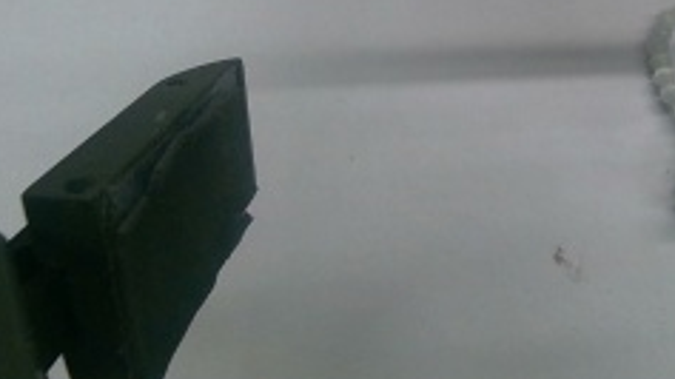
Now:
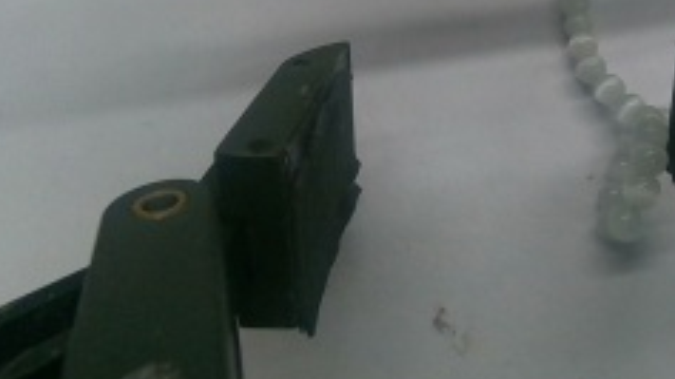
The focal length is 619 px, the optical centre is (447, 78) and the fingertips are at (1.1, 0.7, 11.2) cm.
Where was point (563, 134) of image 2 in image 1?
[647, 139]
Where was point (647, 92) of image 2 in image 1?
out of view
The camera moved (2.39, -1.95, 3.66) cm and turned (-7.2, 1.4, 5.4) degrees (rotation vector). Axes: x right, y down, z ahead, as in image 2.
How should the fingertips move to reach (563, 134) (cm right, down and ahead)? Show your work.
In image 1: (647, 139)
Lens distortion: small
Without the rotation = (647, 139) rotated by (7.2, -1.4, -5.4) degrees = (631, 43)
Disparity in y = 43 - 134 = -91 px
Pixels from centre = 43 - 78 = -35 px
Depth = (focal length × move down - pixels from centre × move ahead) / disparity = (619 × (-1.95) - (-35) × 3.66) / (-91) = (-1207.05 - (-128.1)) / (-91) = -1078.95 / (-91) = 11.9 cm
Right of the camera = (x - centre x) × depth / focal length = (563 - 447) × 11.9 / 619 = 2.2 cm
Down from the camera = (y - centre y) × depth / focal length = (134 - 78) × 11.9 / 619 = 1.1 cm
From the fingertips = (right, down, depth) - fingertips = (2.2, 1.1, 11.9) - (1.1, 0.7, 11.2) = (1.1, 0.4, 0.7) cm
Between the fingers? yes
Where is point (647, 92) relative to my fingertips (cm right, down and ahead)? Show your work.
In image 1: out of view, so can't triangulate
Estimated depth ≈ 12.2 cm
Right of the camera = (x - centre x) × depth / focal length = (647 - 447) × 12.2 / 619 = 3.9 cm
Down from the camera = (y - centre y) × depth / focal length = (92 - 78) × 12.2 / 619 = 0.3 cm
From the fingertips = (right, down, depth) - fingertips = (3.9, 0.3, 12.2) - (1.1, 0.7, 11.2) = (2.8, -0.4, 1.0) cm
Between the fingers? maybe
